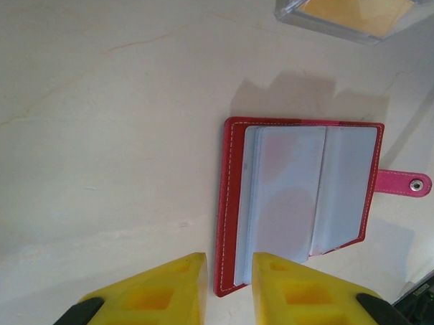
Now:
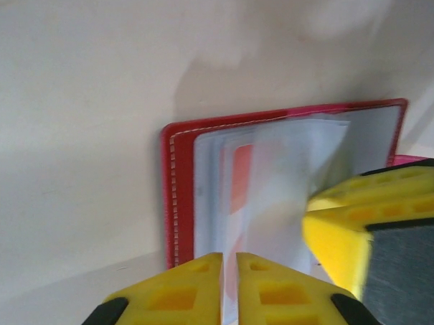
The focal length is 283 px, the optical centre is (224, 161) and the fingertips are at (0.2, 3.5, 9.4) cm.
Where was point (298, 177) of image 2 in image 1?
[307, 168]
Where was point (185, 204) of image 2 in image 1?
[235, 174]
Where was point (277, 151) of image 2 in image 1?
[294, 145]
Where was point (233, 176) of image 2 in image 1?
[266, 157]
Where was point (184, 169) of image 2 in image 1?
[237, 149]
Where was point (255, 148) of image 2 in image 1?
[280, 141]
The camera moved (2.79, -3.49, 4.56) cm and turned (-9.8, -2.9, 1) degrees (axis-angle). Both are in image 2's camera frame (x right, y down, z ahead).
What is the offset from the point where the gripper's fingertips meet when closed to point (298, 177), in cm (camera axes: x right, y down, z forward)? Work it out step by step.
In image 1: (307, 168)
Lens distortion: small
With the camera's turn undone = (307, 168) rotated by (9.8, 2.9, -1) degrees = (324, 117)
Shift in y = 117 - 177 = -60 px
Pixels from centre = 117 - 161 = -44 px
Depth = (focal length × move down - pixels from centre × move ahead) / shift = (283 × (-3.49) - (-44) × 4.56) / (-60) = (-987.67 - (-200.64)) / (-60) = -787.03 / (-60) = 13.1 cm
Right of the camera = (x - centre x) × depth / focal length = (298 - 224) × 13.1 / 283 = 3.4 cm
Down from the camera = (y - centre y) × depth / focal length = (177 - 161) × 13.1 / 283 = 0.7 cm
Offset = (right, down, depth) - fingertips = (3.4, 0.7, 13.1) - (0.2, 3.5, 9.4) = (3.2, -2.8, 3.7) cm
Between the fingers? no
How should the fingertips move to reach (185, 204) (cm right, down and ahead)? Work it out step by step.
In image 1: (235, 174)
Lens distortion: small
With the camera's turn undone = (235, 174) rotated by (9.8, 2.9, -1) degrees = (249, 125)
Shift in y = 125 - 204 = -79 px
Pixels from centre = 125 - 161 = -36 px
Depth = (focal length × move down - pixels from centre × move ahead) / shift = (283 × (-3.49) - (-36) × 4.56) / (-79) = (-987.67 - (-164.16)) / (-79) = -823.51 / (-79) = 10.4 cm
Right of the camera = (x - centre x) × depth / focal length = (185 - 224) × 10.4 / 283 = -1.4 cm
Down from the camera = (y - centre y) × depth / focal length = (204 - 161) × 10.4 / 283 = 1.6 cm
Offset = (right, down, depth) - fingertips = (-1.4, 1.6, 10.4) - (0.2, 3.5, 9.4) = (-1.6, -1.9, 1.0) cm
Between the fingers? no
